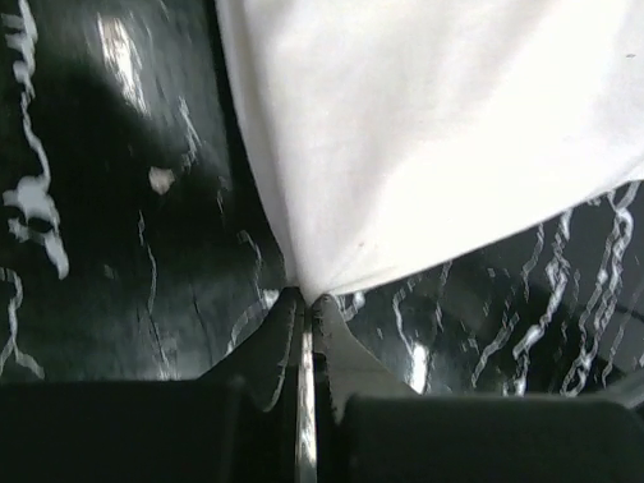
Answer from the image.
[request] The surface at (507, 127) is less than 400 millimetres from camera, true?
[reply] yes
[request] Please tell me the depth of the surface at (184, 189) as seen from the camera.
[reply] 139 millimetres
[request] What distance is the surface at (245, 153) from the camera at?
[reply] 143 millimetres
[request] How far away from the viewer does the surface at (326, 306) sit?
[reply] 128 millimetres
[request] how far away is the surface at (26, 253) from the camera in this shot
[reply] 124 millimetres
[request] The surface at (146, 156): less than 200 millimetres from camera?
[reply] yes
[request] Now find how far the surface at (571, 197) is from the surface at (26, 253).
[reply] 195 millimetres
